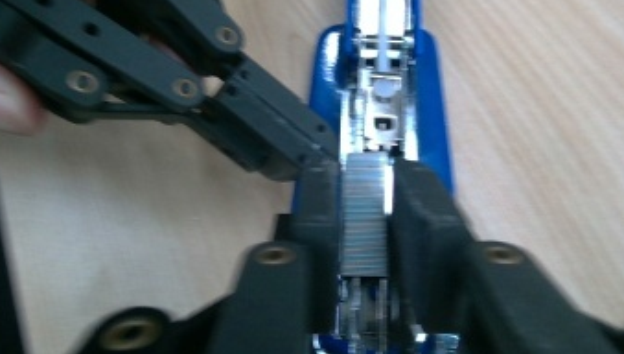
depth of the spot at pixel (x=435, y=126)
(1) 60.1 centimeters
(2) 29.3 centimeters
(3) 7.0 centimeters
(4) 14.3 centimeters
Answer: (4) 14.3 centimeters
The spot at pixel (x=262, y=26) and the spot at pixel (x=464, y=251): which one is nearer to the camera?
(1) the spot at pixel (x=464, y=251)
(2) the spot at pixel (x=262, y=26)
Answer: (1) the spot at pixel (x=464, y=251)
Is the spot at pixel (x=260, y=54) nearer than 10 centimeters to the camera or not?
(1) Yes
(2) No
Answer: (2) No
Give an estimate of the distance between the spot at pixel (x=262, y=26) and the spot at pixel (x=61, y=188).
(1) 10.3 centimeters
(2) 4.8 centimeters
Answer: (1) 10.3 centimeters
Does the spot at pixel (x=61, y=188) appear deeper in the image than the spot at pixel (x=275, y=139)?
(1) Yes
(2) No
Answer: (1) Yes
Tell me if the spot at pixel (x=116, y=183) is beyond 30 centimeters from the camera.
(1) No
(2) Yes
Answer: (1) No
